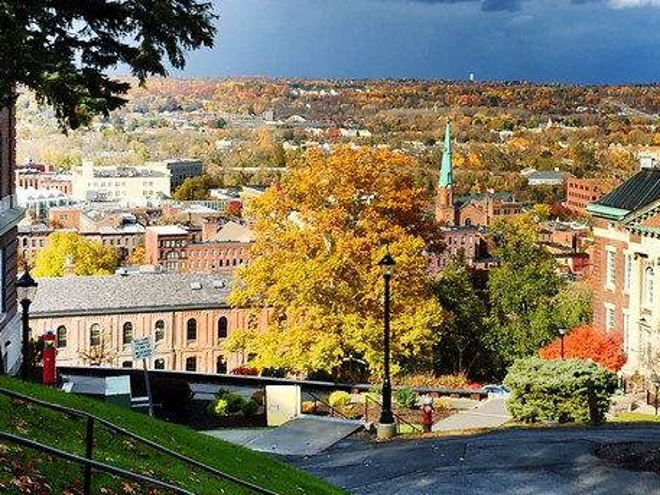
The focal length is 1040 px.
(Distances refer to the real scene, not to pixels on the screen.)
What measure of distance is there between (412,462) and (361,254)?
2121 centimetres

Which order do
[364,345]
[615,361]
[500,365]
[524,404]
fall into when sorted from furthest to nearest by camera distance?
[500,365], [615,361], [364,345], [524,404]

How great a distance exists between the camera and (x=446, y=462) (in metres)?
22.3

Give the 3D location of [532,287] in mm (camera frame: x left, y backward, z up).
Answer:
(-14999, -76741, -2999)

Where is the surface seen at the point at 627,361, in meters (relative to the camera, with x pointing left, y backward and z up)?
(-17.01, -59.06, -6.53)

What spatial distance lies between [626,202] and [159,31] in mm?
46183

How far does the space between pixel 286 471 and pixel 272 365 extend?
27.2 meters

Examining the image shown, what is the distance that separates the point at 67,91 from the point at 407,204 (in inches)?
1090

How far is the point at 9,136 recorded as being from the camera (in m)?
38.9

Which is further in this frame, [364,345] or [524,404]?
[364,345]

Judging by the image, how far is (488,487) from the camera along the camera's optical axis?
1988 cm

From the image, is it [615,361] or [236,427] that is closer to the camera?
[236,427]

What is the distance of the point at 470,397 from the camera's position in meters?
50.6

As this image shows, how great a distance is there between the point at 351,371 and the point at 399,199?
72.5 feet

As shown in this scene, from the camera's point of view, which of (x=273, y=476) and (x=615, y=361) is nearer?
(x=273, y=476)

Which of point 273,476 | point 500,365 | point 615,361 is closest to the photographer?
point 273,476

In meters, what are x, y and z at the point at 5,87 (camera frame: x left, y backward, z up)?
(5.15, -17.14, 2.59)

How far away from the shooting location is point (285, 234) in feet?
146

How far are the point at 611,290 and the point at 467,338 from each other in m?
9.29

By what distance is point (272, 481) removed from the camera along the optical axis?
51.8 ft

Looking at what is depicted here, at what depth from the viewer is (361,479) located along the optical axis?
2116 centimetres

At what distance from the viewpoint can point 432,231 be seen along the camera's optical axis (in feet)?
148

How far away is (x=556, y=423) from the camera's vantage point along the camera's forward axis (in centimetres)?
3186
